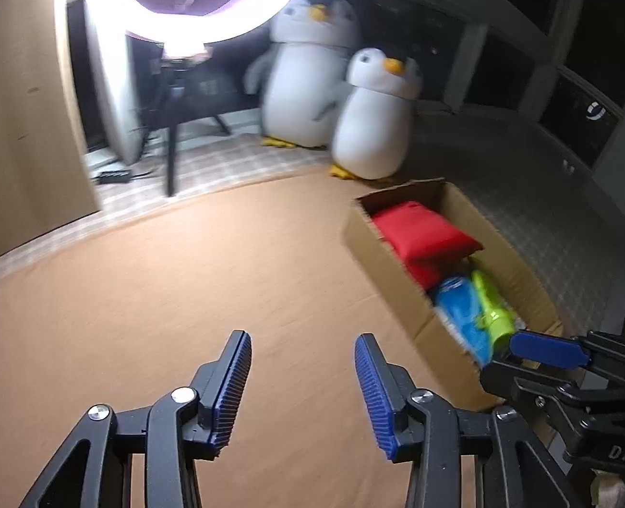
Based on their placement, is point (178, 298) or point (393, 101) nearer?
point (178, 298)

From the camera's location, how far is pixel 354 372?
0.857 feet

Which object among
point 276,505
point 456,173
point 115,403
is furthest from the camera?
point 456,173

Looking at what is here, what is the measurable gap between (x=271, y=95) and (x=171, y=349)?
0.40 meters

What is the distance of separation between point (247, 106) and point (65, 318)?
1.554 feet

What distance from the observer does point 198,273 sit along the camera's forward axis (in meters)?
0.31

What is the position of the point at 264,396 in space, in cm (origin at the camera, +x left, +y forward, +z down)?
(4.2, 23.6, 12.4)

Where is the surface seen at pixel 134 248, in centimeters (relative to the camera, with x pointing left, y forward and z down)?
(21.6, 31.5, -0.8)

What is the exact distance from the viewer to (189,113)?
18.62 inches

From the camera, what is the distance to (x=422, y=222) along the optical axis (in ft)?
1.03

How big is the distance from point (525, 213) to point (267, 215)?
521 millimetres

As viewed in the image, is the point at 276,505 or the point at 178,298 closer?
the point at 276,505

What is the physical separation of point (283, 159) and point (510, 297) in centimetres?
40.1

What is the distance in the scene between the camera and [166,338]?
10.00 inches

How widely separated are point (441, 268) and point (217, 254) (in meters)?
0.25

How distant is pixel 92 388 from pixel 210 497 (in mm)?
150

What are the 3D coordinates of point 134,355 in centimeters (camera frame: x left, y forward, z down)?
(17.1, 23.6, 9.7)

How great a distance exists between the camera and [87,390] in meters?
0.20

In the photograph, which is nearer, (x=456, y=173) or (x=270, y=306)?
(x=270, y=306)

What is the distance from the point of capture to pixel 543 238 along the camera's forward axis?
459 mm

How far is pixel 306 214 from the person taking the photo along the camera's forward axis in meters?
0.39

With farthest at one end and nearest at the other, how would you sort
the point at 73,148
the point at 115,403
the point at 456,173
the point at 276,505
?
the point at 456,173 → the point at 73,148 → the point at 115,403 → the point at 276,505

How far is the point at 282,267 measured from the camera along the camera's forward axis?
0.33 m
